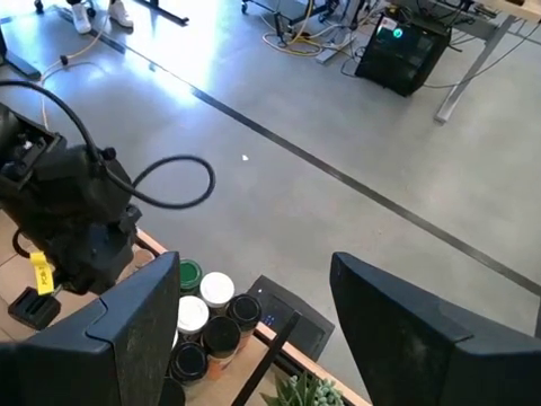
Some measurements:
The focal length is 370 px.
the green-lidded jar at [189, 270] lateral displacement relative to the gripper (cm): left 5.6
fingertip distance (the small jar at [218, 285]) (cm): 37.7
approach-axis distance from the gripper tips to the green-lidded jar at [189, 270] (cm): 32.9
